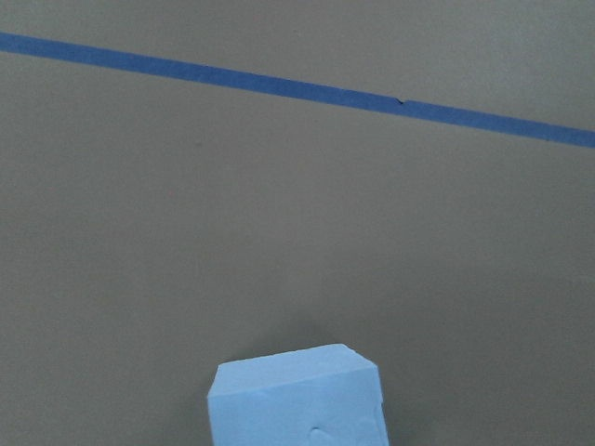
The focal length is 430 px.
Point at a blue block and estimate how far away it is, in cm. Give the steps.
Position in the image: (312, 397)
Edge pixels: (208, 394), (381, 394)
Size in the image = 381 − 208 = 173 px
Physical size ≈ 6.1 cm
Depth = focal length × physical size / size in the image = 430 × 6.1 / 173 = 15.2 cm
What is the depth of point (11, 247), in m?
0.21
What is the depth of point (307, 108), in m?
0.23
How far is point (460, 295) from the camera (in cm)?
22.7
